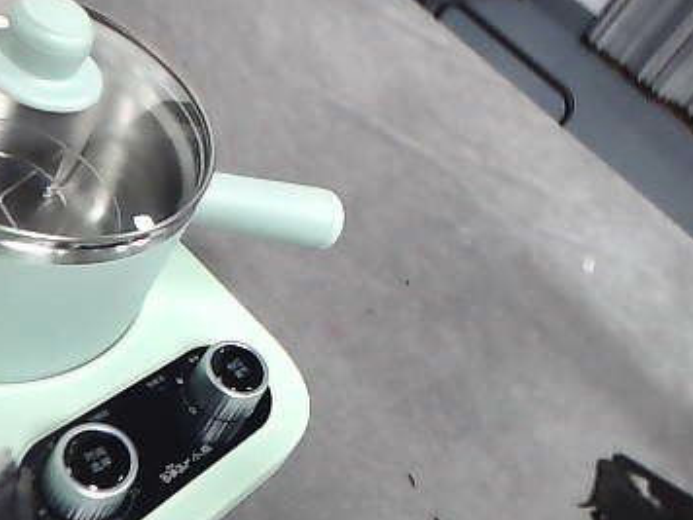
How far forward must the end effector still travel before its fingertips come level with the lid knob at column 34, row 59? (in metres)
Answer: I'd say 0.233 metres.
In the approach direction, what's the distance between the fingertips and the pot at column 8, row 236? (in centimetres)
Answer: Approx. 18.6 centimetres.
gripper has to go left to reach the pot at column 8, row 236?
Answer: Yes.
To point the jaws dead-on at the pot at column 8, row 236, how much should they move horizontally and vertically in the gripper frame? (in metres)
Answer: The sideways and vertical offset from the gripper's axis to the pot at column 8, row 236 is 0.107 metres left and 0.024 metres down.
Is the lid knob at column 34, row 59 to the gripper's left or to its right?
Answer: left
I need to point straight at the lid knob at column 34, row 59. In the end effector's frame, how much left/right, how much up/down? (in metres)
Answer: It's 0.106 metres left and 0.031 metres up in the gripper's frame.
